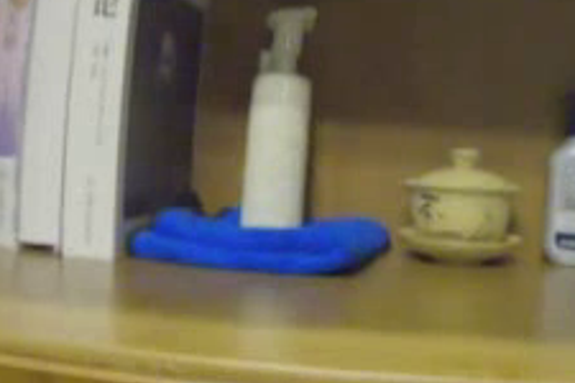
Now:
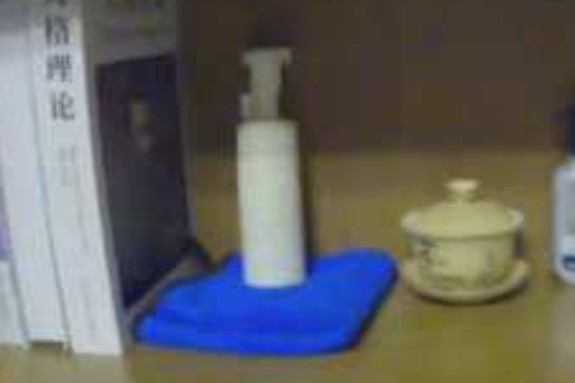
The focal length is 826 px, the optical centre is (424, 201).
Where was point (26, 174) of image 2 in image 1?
[54, 72]
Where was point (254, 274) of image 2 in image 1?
[251, 217]
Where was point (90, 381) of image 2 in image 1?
[74, 286]
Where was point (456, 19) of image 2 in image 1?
[470, 4]
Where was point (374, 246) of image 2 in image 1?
[369, 214]
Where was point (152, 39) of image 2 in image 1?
out of view
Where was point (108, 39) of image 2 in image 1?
out of view
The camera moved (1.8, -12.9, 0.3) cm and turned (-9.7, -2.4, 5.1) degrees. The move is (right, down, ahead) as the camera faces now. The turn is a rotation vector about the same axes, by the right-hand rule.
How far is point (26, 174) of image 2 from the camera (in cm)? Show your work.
Same point in image 1: (54, 72)
Lens distortion: too large to triangulate
Depth ≈ 44.9 cm
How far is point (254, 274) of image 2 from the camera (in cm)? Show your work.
Same point in image 1: (251, 217)
Lens distortion: too large to triangulate
Depth ≈ 57.7 cm
